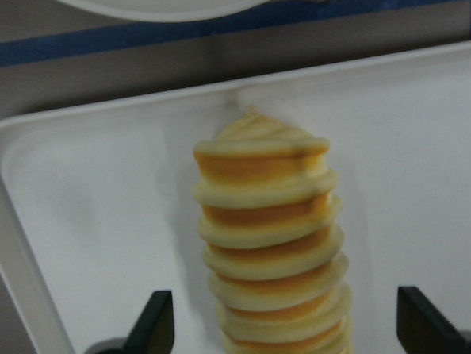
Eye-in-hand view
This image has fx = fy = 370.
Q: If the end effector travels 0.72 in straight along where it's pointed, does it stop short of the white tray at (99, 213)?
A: yes
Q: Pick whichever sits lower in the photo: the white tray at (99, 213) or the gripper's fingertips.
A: the gripper's fingertips
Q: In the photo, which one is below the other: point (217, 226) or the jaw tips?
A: the jaw tips
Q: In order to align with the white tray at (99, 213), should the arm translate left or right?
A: left
